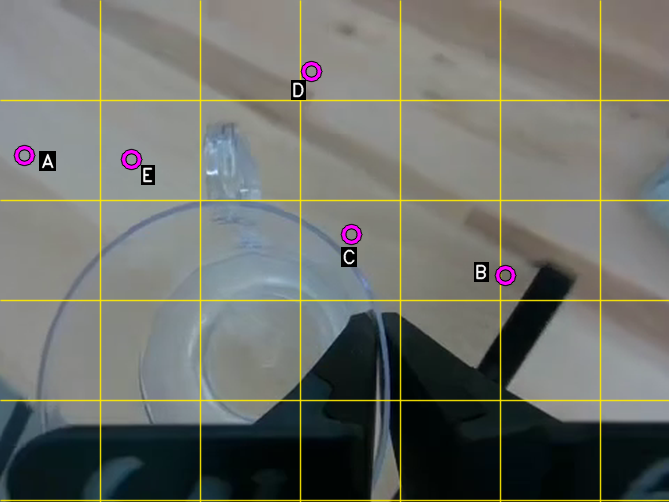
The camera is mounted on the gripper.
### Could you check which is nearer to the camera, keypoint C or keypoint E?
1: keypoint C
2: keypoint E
1: keypoint C

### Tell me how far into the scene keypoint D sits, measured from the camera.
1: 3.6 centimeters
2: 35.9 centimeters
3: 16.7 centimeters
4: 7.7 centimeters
2: 35.9 centimeters

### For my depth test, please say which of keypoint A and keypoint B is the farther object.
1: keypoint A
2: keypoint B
1: keypoint A

